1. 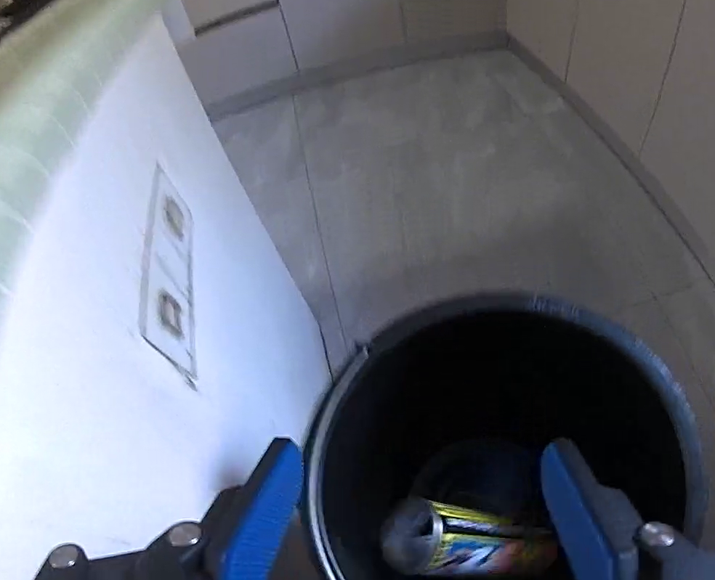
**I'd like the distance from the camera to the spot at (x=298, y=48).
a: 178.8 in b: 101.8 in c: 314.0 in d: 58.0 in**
d

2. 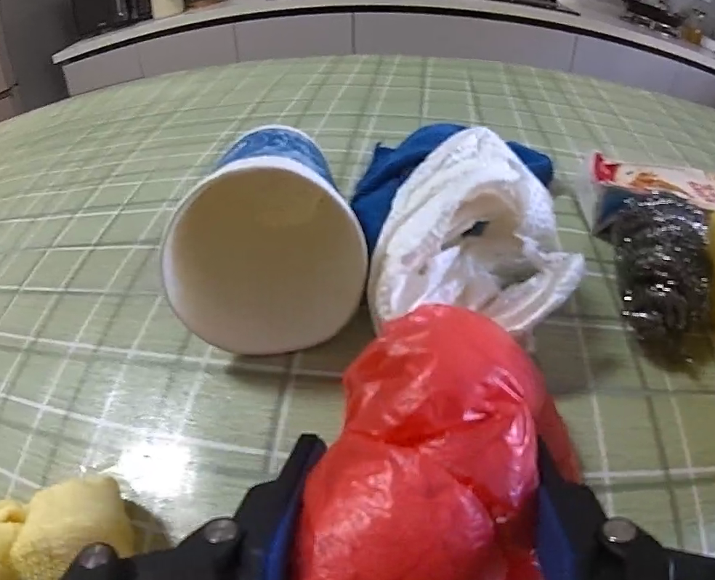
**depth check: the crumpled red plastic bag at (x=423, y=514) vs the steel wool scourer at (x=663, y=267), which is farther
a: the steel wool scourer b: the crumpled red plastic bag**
a

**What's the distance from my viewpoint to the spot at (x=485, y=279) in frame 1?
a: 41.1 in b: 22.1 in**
a

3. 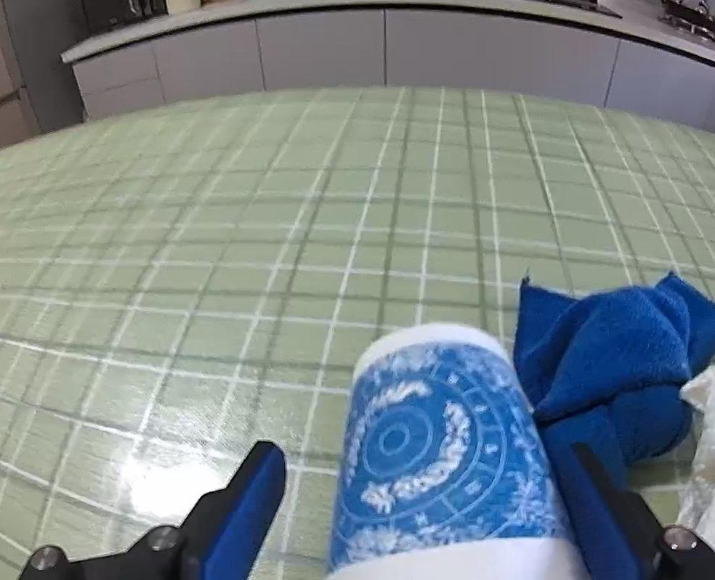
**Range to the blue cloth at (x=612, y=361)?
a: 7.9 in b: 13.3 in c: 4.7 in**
c

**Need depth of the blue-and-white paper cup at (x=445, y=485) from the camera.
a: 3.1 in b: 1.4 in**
a

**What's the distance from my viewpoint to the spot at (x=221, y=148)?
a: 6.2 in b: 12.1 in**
b

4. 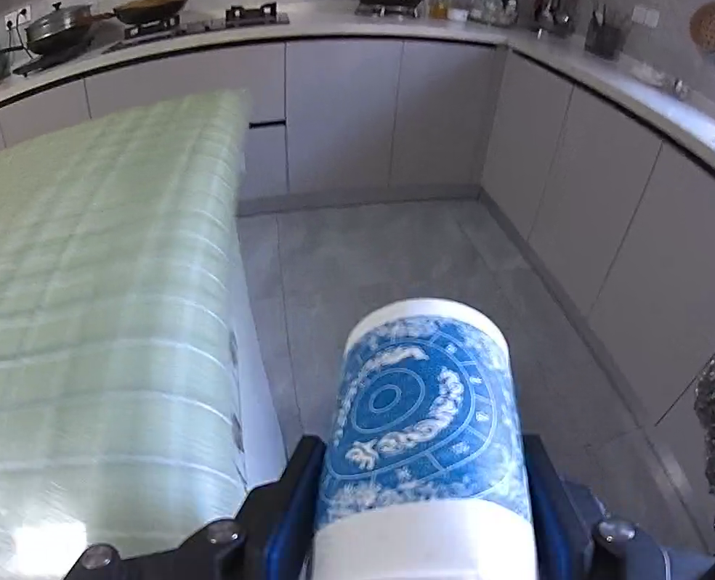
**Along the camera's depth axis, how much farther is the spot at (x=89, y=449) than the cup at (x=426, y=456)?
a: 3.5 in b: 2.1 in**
a

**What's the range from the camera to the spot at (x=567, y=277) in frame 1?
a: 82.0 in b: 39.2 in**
b

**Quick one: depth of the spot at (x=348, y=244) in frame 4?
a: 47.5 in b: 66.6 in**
b

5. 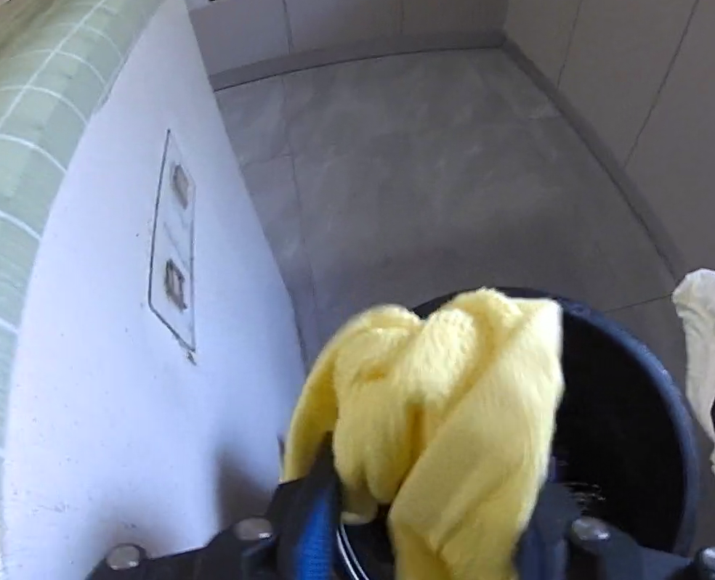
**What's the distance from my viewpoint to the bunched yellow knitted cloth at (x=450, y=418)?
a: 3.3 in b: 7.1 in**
a

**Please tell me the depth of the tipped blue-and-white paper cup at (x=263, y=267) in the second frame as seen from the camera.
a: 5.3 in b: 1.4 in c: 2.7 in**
a

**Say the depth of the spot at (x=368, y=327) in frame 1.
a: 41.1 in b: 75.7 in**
a

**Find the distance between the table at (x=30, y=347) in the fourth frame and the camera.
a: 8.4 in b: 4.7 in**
a

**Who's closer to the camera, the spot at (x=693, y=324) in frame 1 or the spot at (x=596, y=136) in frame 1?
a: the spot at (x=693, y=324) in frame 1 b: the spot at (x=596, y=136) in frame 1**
a

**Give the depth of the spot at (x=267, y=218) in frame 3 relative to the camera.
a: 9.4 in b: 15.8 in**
a

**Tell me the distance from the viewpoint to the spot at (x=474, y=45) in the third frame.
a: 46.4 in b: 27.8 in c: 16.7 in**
a

